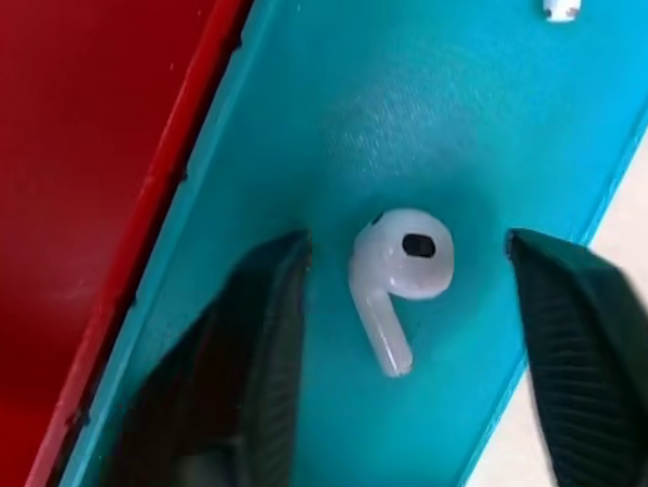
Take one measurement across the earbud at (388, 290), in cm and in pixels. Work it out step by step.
Actual size ≈ 2.5 cm
Edges: (367, 337), (425, 212)
Size in the image = sqrt((425 - 367)^2 + (337 - 212)^2) = 138 px
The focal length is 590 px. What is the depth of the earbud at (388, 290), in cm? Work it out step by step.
Distance from the camera = focal length * actual size / size in the image = 590 * 2.5 / 138 = 10.7 cm
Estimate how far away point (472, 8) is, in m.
0.103
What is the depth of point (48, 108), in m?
0.109
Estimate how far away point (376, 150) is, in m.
0.104
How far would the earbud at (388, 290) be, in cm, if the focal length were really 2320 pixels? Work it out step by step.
Distance from the camera = focal length * actual size / size in the image = 2320 * 2.5 / 138 = 42.0 cm
